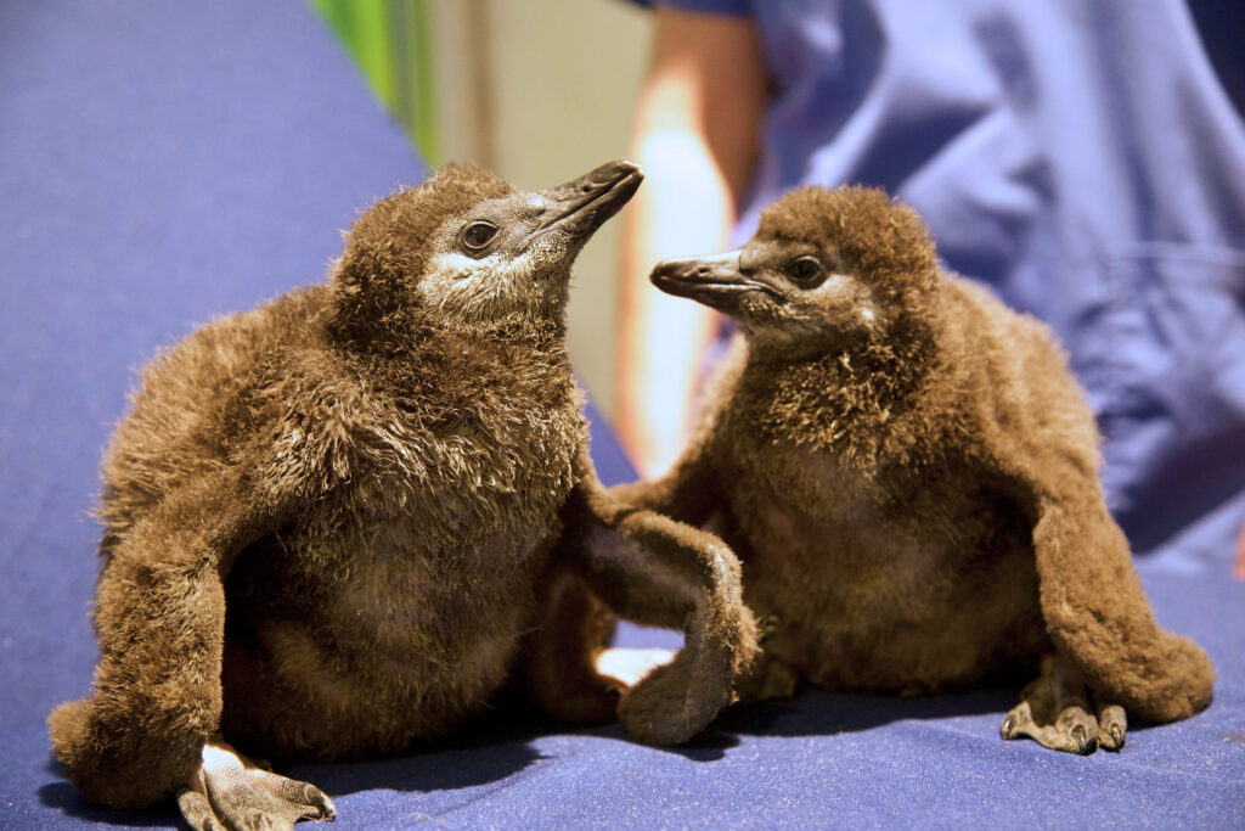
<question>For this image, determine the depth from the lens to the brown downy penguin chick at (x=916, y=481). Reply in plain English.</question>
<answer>The depth is 53.7cm.</answer>
